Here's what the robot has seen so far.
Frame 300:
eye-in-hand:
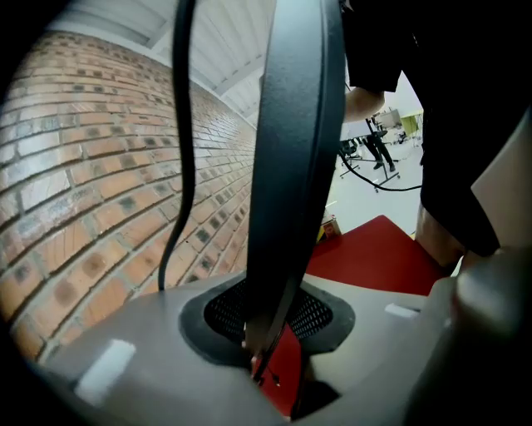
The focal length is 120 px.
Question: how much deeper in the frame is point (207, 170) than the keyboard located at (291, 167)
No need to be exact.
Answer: approx. 20 inches

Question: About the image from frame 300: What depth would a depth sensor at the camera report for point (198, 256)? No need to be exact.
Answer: approx. 13 inches

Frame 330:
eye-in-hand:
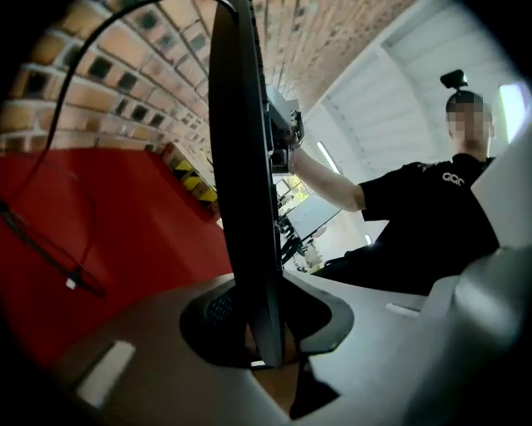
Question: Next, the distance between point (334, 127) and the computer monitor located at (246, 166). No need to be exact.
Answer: approx. 124 inches

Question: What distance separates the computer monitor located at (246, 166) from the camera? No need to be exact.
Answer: approx. 2 inches

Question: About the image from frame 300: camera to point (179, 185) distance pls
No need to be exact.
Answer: approx. 14 inches

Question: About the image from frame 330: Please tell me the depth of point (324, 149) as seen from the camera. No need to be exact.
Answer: approx. 111 inches

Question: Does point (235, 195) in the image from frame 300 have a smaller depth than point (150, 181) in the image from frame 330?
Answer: nope

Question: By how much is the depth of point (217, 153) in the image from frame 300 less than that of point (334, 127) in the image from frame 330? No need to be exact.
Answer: 59 inches

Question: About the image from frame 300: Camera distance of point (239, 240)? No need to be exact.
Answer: approx. 21 inches

